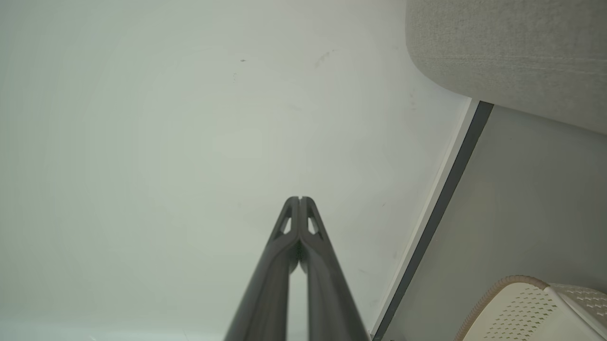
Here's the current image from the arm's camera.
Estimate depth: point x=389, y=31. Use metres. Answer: 0.464 metres
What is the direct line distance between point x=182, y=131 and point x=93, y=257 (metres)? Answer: 0.536 metres
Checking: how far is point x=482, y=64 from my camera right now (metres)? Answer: 0.219 metres
